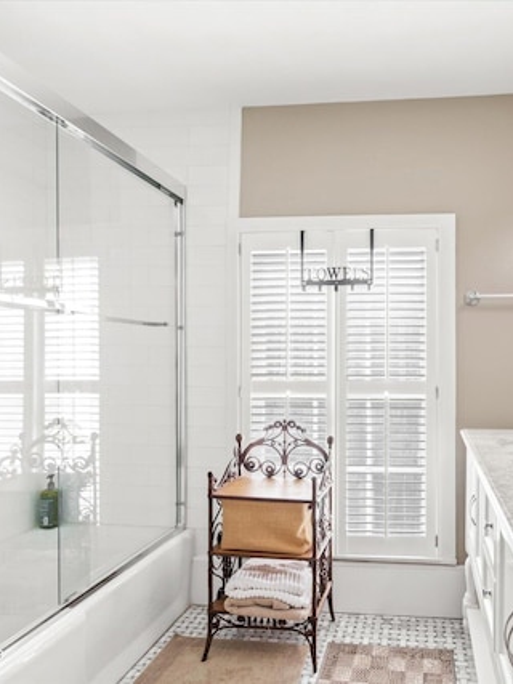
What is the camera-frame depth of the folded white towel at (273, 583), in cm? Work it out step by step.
Edges: (226, 584), (311, 589)
Actual size parallel to the image plane ≈ 35.0 cm
Size in the image = √((311 - 226)² + (589 - 584)²) = 85 px
Focal length ≈ 560 px
Depth = focal length · actual size / size in the image = 560 · 35.0 / 85 = 230.6 cm
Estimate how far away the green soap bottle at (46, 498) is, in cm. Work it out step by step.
Edges: (48, 474), (48, 529)
Actual size parallel to the image plane ≈ 20.6 cm
Size in the image = 529 - 474 = 55 px
Depth = focal length · actual size / size in the image = 560 · 20.6 / 55 = 209.7 cm
